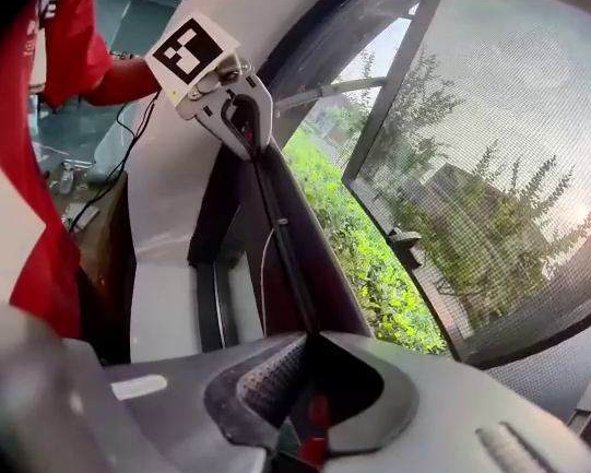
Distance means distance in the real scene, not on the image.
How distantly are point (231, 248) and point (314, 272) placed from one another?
2.286 feet

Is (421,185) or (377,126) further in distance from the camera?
(377,126)

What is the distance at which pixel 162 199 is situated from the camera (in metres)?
0.459

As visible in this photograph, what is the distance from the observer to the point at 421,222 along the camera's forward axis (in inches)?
13.63

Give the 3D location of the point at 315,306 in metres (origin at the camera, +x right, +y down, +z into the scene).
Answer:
(0.013, 0.050, 0.111)

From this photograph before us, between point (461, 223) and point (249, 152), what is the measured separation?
429mm

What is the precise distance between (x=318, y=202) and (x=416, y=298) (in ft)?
1.676

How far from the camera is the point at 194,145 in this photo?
1.283ft

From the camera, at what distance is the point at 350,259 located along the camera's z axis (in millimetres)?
493

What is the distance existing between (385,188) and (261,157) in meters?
0.386

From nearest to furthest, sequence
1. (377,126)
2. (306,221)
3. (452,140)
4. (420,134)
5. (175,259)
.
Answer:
(306,221) → (452,140) → (420,134) → (377,126) → (175,259)

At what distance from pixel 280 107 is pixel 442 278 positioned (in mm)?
562

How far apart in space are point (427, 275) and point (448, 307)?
90mm

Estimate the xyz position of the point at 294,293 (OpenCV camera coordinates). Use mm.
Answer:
(-1, 42, 118)

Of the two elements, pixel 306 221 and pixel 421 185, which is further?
pixel 421 185

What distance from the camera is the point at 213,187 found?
0.499 meters

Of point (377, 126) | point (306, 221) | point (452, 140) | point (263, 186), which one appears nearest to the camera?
point (306, 221)

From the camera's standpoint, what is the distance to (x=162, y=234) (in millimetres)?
549

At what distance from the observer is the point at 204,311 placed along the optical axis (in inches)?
24.71

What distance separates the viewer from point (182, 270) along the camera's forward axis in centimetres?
70.2

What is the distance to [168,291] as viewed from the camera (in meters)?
0.608

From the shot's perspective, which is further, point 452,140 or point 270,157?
point 452,140

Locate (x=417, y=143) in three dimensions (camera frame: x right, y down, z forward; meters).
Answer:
(0.304, -0.246, 0.332)
